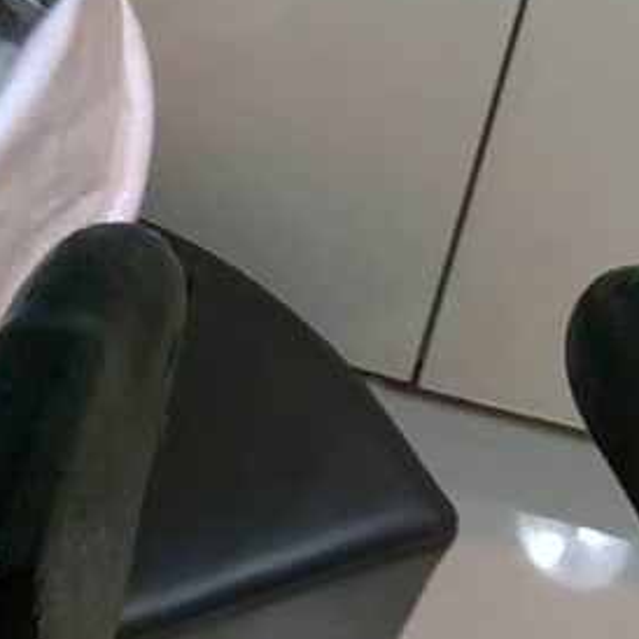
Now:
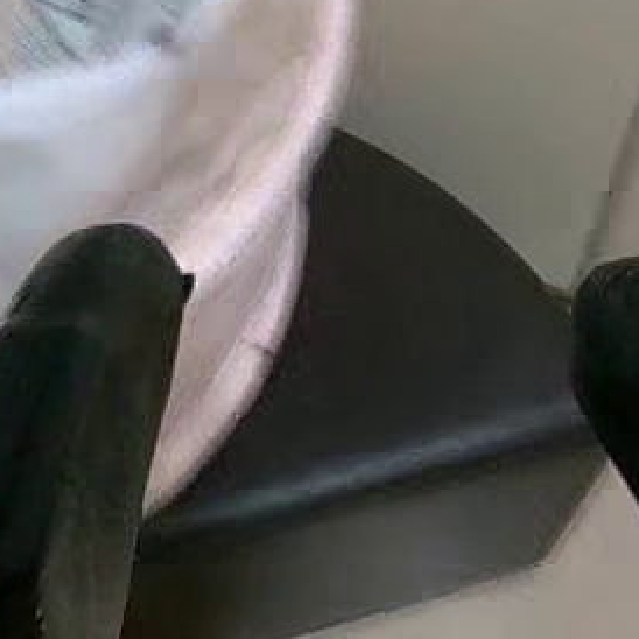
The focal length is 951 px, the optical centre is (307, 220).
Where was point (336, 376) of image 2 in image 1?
[161, 493]
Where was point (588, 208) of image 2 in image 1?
[423, 303]
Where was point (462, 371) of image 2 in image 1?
[289, 483]
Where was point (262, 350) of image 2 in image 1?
hidden
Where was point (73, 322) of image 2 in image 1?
on the gripper
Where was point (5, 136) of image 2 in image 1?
out of view
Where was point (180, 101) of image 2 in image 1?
out of view
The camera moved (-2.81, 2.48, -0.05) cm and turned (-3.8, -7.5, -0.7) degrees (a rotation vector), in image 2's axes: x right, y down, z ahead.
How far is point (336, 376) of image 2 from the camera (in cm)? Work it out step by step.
Match in image 1: (161, 493)
Lens distortion: small
Without the rotation = (161, 493) rotated by (3.8, 7.5, 0.7) degrees = (285, 422)
Parallax in x = 285 - 336 = -51 px
Pixels from centre = 285 - 307 = -22 px
Depth = (focal length * move right - pixels from centre * move ahead) / parallax = (951 * (-2.81) - (-22) * (-0.05)) / (-51) = (-2672.31 - 1.1) / (-51) = -2673.41 / (-51) = 52.4 cm
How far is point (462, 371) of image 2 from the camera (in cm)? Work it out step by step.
Match in image 1: (289, 483)
Lens distortion: small
Without the rotation = (289, 483) rotated by (3.8, 7.5, 0.7) degrees = (410, 418)
Parallax in x = 410 - 462 = -52 px
Pixels from centre = 410 - 307 = 103 px
Depth = (focal length * move right - pixels from centre * move ahead) / parallax = (951 * (-2.81) - 103 * (-0.05)) / (-52) = (-2672.31 - (-5.15)) / (-52) = -2667.16 / (-52) = 51.3 cm
